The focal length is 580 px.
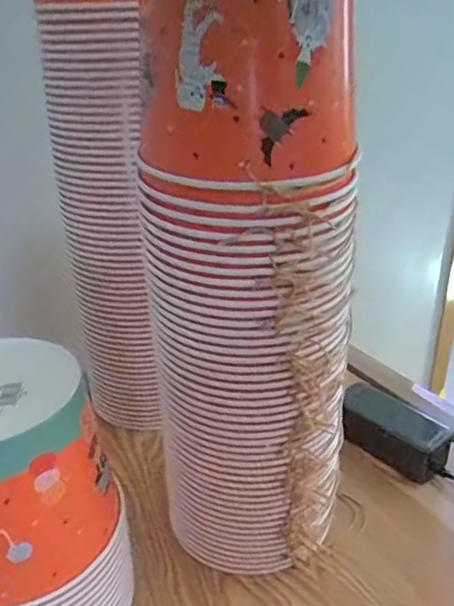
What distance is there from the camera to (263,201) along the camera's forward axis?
35.3 cm

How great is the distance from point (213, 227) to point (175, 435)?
0.223 metres

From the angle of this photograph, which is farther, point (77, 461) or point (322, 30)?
point (77, 461)

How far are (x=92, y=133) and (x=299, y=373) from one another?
327 mm

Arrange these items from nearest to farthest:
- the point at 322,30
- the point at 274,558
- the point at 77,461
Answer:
the point at 322,30 → the point at 77,461 → the point at 274,558

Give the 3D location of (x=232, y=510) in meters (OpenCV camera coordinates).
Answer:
(0.005, 0.187, 0.513)

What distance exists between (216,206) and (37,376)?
0.182 metres

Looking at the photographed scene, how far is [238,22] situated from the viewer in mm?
322

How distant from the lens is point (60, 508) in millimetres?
391

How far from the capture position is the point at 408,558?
52.9 centimetres

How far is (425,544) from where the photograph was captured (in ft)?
1.790

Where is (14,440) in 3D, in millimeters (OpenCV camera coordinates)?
(-133, 86, 356)

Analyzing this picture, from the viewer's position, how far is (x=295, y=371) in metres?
0.415

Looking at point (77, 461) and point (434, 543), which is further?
point (434, 543)

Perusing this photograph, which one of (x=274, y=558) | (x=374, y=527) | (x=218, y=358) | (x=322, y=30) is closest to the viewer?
(x=322, y=30)

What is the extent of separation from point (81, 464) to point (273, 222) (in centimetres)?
21.5

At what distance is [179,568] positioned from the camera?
524 millimetres

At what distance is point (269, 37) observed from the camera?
32.4 cm

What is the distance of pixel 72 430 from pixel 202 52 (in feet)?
0.840

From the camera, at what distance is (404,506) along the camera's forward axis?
1.919ft

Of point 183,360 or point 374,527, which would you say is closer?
point 183,360

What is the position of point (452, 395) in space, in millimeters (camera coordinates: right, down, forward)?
(1085, 447, 2753)

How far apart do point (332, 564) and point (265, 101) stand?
1.346 feet
